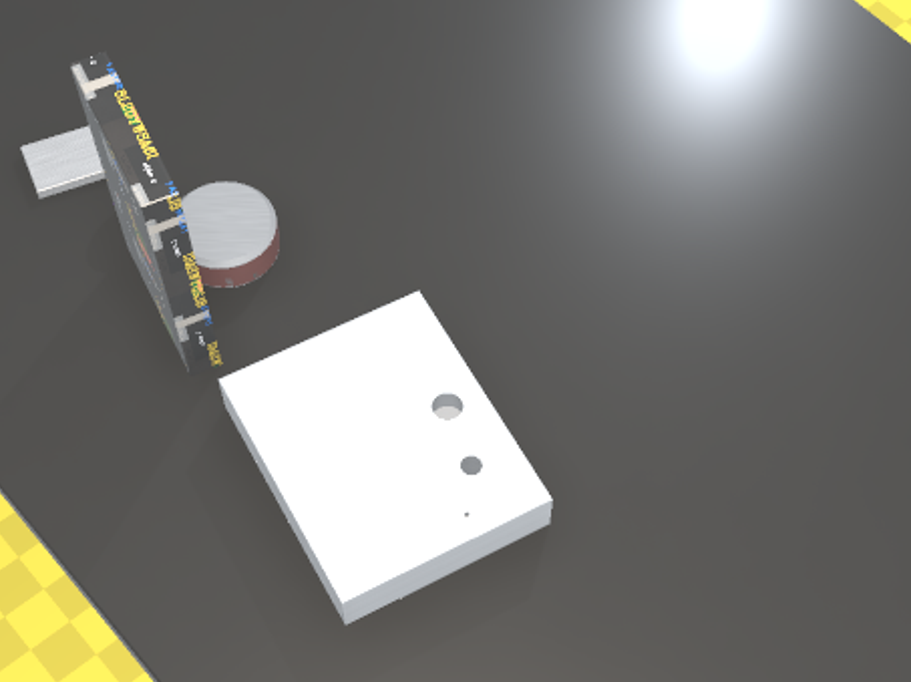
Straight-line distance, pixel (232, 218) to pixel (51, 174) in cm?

17.0 centimetres

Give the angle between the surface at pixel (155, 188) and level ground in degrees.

1 deg

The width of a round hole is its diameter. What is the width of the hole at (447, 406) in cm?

2.3 centimetres

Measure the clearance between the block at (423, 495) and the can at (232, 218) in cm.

9.3 centimetres

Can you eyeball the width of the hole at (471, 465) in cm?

1.6 centimetres

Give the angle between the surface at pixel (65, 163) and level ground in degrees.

0 deg

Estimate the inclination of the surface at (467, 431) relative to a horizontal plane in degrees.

0 deg

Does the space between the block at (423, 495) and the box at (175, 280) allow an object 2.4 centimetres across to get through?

Yep

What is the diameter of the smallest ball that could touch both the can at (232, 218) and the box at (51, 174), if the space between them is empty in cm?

7.6 centimetres

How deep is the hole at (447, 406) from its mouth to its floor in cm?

1.9 centimetres

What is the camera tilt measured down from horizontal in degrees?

57 deg

